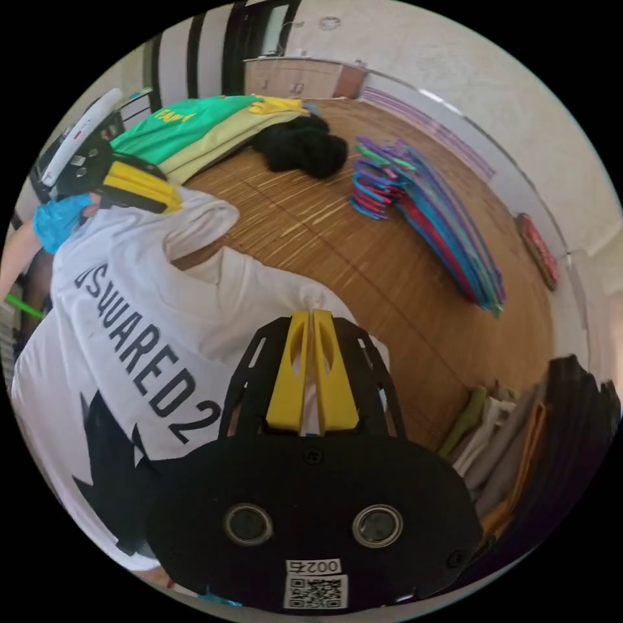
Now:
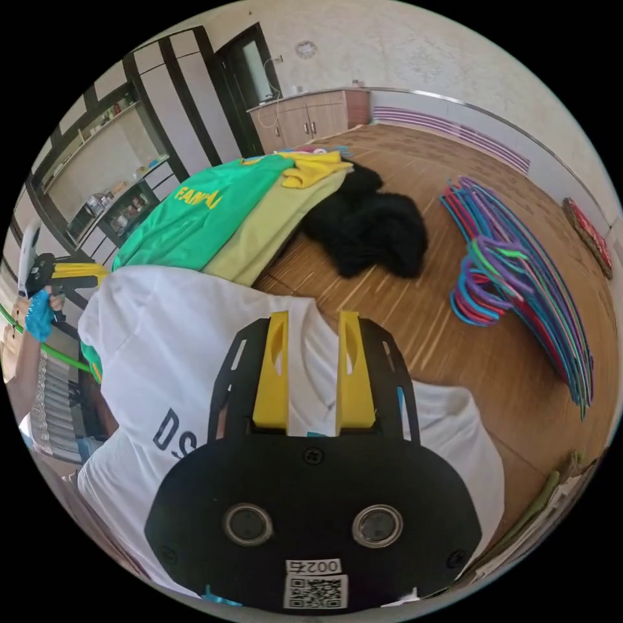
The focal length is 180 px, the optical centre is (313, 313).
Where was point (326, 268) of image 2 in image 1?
[260, 165]
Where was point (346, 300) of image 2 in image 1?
[267, 182]
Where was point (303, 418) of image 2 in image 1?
[213, 237]
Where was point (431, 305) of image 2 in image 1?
[334, 196]
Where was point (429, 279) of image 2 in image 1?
[337, 184]
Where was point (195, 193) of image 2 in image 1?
[175, 114]
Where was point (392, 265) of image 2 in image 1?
[310, 170]
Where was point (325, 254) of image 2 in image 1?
[263, 159]
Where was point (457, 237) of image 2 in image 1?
hidden
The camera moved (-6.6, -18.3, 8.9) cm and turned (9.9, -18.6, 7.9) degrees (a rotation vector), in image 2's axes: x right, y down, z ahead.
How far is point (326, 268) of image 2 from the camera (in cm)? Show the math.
Same point in image 1: (260, 165)
Lens distortion: too large to triangulate
Depth by eye ≈ 31.2 cm
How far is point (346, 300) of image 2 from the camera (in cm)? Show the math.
Same point in image 1: (267, 182)
Lens distortion: too large to triangulate
Depth by eye ≈ 27.7 cm
